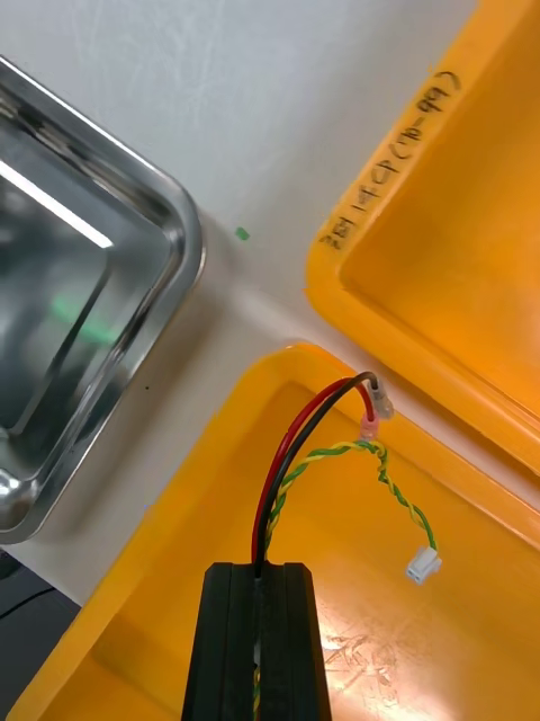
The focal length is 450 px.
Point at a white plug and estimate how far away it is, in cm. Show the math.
Pixel: (426, 561)
Edges: (415, 557), (431, 573)
Apparent size = sqrt((431 - 415)^2 + (573 - 557)^2) = 23 px
Real size ≈ 1.4 cm
Depth = focal length * real size / apparent size = 450 * 1.4 / 23 = 27.4 cm
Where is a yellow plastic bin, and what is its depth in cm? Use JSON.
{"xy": [477, 634], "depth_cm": 27.6}
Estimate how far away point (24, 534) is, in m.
0.280
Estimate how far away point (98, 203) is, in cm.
26.2
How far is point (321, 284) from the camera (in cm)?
18.5
